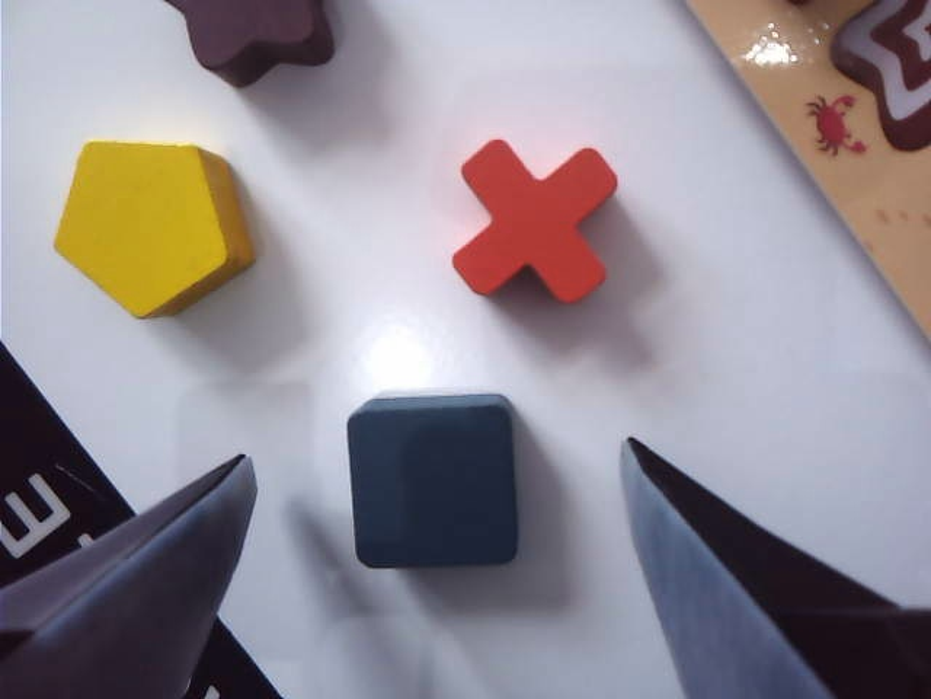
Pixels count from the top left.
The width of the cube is 3.2 cm.
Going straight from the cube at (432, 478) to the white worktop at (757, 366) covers 7.0 cm.
